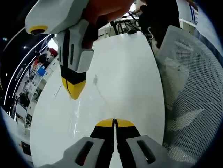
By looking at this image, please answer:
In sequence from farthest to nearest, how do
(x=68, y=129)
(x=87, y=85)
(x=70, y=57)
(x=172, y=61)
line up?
(x=87, y=85), (x=68, y=129), (x=172, y=61), (x=70, y=57)

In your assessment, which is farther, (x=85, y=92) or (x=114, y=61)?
(x=114, y=61)

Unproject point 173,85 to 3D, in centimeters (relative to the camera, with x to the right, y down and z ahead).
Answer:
(18.4, 0.6, 17.2)

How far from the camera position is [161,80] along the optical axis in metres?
0.221

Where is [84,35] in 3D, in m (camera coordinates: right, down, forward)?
(-0.032, -0.054, 0.065)

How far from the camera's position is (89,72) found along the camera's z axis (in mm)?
385

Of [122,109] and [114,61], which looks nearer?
[122,109]

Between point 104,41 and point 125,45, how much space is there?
32.0cm

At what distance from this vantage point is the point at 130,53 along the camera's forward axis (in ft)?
1.176

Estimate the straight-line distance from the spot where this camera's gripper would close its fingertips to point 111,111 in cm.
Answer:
9.2

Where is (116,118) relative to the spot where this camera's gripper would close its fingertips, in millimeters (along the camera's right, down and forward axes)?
(12, 45, 69)

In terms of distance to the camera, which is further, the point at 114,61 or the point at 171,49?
the point at 114,61

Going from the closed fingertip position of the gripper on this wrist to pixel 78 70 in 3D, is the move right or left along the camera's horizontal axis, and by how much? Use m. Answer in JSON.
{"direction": "left", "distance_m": 0.042}

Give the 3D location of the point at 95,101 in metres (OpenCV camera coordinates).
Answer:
(-0.062, 0.062, 0.252)

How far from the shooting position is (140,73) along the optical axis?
259 mm

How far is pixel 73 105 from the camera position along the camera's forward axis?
10.92 inches

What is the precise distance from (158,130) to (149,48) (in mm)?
376

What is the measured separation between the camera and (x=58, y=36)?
0.262 ft

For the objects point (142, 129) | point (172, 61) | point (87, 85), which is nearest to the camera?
point (142, 129)

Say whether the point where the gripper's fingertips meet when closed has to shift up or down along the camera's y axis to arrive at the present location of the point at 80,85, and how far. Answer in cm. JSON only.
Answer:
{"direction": "up", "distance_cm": 4.9}

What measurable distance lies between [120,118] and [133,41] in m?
0.486

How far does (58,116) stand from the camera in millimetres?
272

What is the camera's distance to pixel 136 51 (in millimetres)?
353

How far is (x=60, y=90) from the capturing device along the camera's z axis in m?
0.404

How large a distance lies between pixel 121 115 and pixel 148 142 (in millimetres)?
154

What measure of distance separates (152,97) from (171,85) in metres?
0.078

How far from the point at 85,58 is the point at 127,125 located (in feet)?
0.324
